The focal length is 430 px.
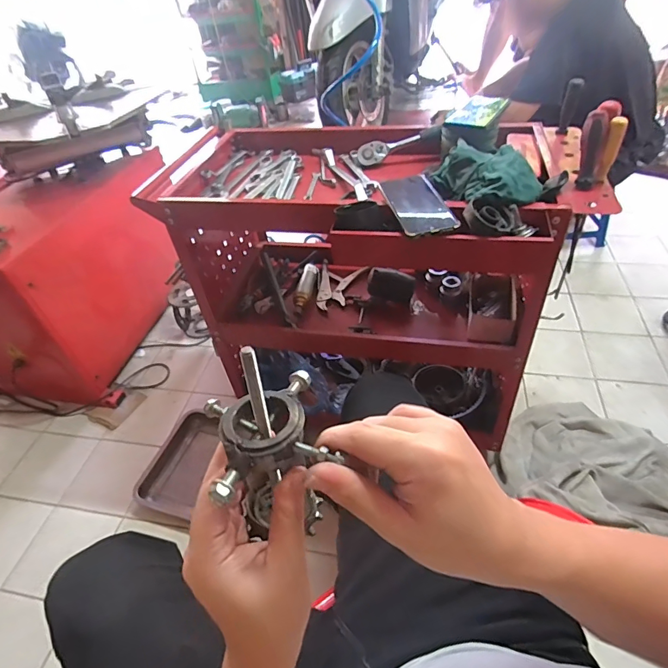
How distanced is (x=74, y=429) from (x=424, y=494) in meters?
1.320

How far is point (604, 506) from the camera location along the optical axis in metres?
0.888

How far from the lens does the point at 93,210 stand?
1.353m

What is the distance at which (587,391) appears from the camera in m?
1.176

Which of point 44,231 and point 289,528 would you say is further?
point 44,231

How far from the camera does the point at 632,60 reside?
1.015 meters

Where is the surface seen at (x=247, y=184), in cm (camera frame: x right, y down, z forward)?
(-17.1, -29.7, 85.2)

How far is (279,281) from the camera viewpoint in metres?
1.078

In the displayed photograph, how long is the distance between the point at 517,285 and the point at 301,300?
0.474m

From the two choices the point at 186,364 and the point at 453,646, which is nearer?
the point at 453,646

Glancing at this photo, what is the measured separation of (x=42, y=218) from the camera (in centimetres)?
132.8

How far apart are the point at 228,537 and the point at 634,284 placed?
1590 mm

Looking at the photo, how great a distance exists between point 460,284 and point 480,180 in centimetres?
35.9

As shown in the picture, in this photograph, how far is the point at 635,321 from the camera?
130.5 centimetres

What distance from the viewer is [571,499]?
858 mm

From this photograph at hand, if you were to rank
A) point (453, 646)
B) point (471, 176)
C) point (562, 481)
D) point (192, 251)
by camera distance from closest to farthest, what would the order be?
1. point (453, 646)
2. point (471, 176)
3. point (192, 251)
4. point (562, 481)

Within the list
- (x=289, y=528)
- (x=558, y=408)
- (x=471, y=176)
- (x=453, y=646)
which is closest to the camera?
(x=289, y=528)

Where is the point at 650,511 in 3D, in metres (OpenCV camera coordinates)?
(0.670, 0.377, 0.911)

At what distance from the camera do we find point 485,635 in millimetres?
379

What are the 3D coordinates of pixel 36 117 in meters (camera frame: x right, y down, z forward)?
(-0.828, -0.604, 1.196)

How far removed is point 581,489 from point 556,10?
3.839 feet

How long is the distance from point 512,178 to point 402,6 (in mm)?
1057
